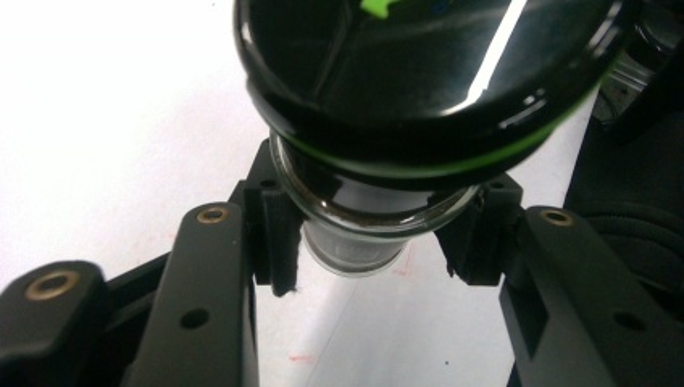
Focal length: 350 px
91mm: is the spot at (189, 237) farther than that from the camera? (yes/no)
no
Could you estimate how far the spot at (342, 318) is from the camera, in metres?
Close to 0.212m.
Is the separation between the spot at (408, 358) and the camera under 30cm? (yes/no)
yes
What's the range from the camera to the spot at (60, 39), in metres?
That's 0.255m.
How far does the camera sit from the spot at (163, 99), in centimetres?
That's 24.8cm.
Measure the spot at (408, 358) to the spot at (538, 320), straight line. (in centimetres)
~15.7cm
